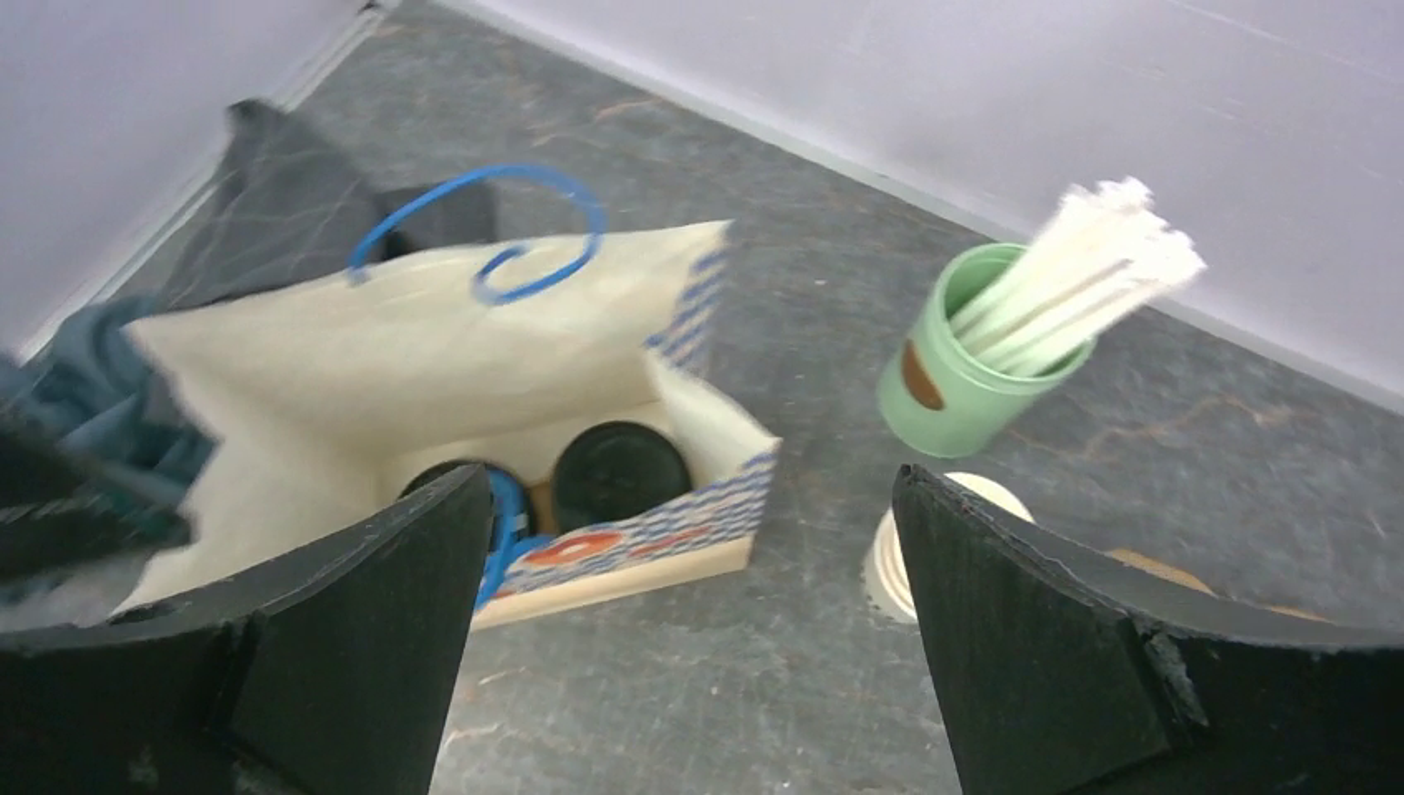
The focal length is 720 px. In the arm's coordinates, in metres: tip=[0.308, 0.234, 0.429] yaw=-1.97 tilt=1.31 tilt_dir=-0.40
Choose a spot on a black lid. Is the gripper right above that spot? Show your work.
Black lid: pixel (621, 467)
Going straight down, the gripper lands at: (692, 652)
Error right in the image ≈ -0.044 m
Error up in the image ≈ 0.096 m
Image right, in the arm's axes = (cos(yaw), sin(yaw)) = (cos(-1.97), sin(-1.97)) = (-0.389, -0.921)
Image up, in the arm's axes = (-sin(yaw), cos(yaw)) = (0.921, -0.389)
Move = error right · image right + error up · image up = -0.044 · (-0.389, -0.921) + 0.096 · (0.921, -0.389) = (0.106, 0.003) m
Target = tip + move = (0.308, 0.234) + (0.106, 0.003) = (0.414, 0.237) m
Distance to move = √(0.106² + 0.003²) = 0.106 m
Lined up (within 0.02 m)? 0.106 ≥ 0.02, so no
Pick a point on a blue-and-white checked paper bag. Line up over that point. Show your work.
Blue-and-white checked paper bag: pixel (348, 381)
Going straight down, the gripper lands at: (692, 652)
Error right in the image ≈ -0.193 m
Error up in the image ≈ 0.127 m
Image right, in the arm's axes = (cos(yaw), sin(yaw)) = (cos(-1.97), sin(-1.97)) = (-0.389, -0.921)
Image up, in the arm's axes = (-sin(yaw), cos(yaw)) = (0.921, -0.389)
Move = error right · image right + error up · image up = -0.193 · (-0.389, -0.921) + 0.127 · (0.921, -0.389) = (0.192, 0.128) m
Target = tip + move = (0.308, 0.234) + (0.192, 0.128) = (0.500, 0.362) m
Distance to move = √(0.192² + 0.128²) = 0.231 m
Lined up to begin with (within 0.02 m)? 0.231 ≥ 0.02, so no
